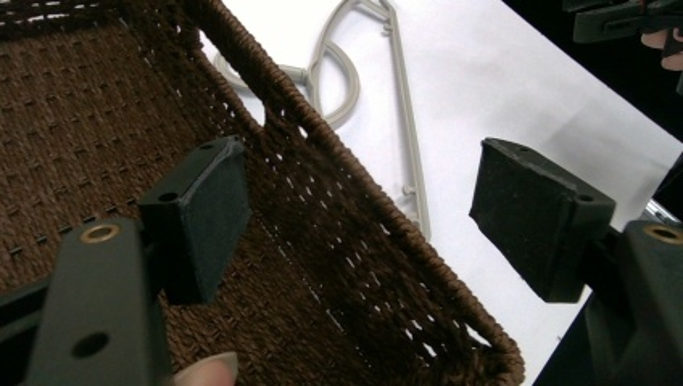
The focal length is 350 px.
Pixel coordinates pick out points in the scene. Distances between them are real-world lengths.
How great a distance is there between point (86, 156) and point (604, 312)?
28.2 cm

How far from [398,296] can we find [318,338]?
8.5 cm

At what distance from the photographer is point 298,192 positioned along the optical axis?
0.617 ft

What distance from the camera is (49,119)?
239 mm

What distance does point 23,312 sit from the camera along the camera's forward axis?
6.4 centimetres

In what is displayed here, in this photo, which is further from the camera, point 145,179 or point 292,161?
point 145,179

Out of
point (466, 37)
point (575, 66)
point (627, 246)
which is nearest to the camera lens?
point (627, 246)

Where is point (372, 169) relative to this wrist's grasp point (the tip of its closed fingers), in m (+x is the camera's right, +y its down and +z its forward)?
(0.022, -0.016, 0.195)

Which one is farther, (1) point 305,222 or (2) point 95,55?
(2) point 95,55

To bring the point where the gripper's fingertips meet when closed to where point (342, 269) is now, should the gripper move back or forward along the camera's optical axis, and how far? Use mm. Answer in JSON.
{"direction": "forward", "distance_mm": 81}

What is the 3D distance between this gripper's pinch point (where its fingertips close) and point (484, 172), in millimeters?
40

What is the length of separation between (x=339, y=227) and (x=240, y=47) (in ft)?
0.328

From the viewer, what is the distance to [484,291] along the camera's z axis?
271 mm

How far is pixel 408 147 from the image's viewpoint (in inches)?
12.96

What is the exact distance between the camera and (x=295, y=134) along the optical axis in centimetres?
16.5

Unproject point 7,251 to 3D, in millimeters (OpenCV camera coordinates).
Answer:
(-184, 32, 192)

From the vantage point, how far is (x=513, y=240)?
96mm

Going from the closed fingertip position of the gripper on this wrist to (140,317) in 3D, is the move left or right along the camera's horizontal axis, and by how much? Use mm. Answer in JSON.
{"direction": "left", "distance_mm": 36}

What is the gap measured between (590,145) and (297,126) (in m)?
0.413

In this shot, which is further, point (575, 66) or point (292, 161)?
point (575, 66)

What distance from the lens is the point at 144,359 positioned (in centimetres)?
4.8

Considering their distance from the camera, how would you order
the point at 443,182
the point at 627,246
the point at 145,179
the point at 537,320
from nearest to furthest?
the point at 627,246 < the point at 145,179 < the point at 537,320 < the point at 443,182

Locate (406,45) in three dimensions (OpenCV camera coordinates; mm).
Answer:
(78, -177, 417)

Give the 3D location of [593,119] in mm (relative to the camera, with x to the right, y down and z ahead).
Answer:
(328, -96, 452)

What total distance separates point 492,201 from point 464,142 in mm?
268

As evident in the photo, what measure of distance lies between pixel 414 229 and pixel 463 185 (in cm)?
20.8

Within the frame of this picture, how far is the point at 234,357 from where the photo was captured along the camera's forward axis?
194 millimetres
